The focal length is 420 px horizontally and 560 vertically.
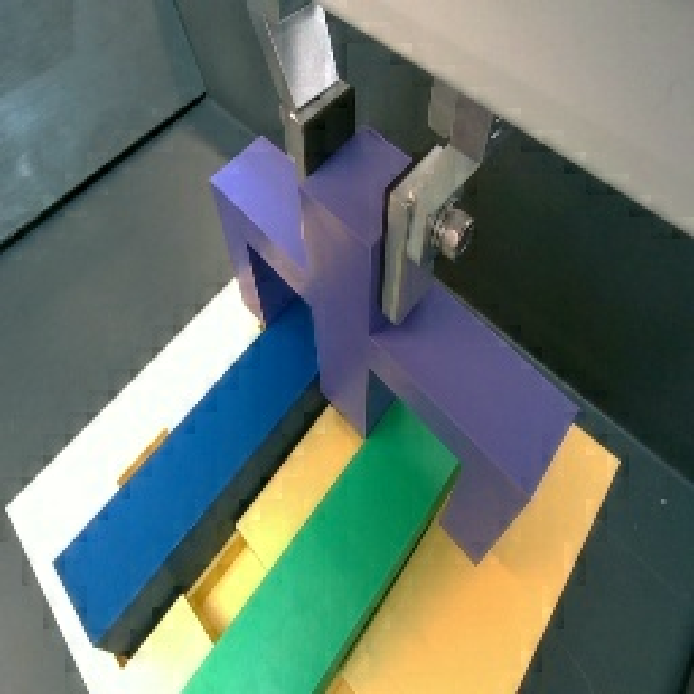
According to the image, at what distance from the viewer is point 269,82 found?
0.375 m

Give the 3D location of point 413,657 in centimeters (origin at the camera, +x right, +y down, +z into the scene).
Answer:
(3.2, 10.2, 18.3)

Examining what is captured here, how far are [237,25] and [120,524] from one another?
332mm

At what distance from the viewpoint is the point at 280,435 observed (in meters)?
0.213

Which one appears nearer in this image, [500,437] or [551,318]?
[500,437]

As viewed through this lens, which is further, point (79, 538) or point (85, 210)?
point (85, 210)

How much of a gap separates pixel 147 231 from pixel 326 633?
324 mm

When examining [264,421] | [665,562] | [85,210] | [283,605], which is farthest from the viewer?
[85,210]

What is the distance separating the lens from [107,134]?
42.5 cm

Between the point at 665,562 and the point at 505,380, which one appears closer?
the point at 505,380

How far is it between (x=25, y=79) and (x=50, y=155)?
0.177 ft

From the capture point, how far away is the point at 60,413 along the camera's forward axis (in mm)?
309

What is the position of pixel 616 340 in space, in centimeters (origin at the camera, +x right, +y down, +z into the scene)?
(17.1, -0.3, 25.9)

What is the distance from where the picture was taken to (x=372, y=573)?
0.174 m

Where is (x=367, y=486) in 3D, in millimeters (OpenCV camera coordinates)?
(13, 47, 190)

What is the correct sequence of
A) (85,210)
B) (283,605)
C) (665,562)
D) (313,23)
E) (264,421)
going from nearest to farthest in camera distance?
(313,23)
(283,605)
(264,421)
(665,562)
(85,210)

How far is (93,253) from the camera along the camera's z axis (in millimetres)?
379

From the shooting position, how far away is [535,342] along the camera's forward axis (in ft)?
0.989

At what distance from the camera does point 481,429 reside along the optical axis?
0.136 m

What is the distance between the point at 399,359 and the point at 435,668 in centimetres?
10.8

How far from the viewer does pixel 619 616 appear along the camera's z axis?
0.234 m

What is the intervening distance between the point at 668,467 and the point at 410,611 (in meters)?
0.195

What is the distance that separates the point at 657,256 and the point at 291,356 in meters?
0.194
